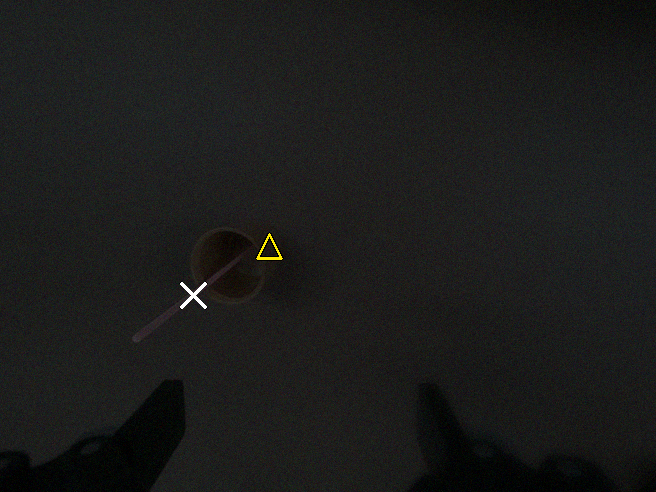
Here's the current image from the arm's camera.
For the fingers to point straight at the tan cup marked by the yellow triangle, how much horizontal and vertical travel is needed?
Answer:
left 5.6 cm, up 2.7 cm
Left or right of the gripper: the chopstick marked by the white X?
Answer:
left
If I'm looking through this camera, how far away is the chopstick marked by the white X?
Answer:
40.4 cm
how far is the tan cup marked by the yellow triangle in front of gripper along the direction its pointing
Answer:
29.4 cm
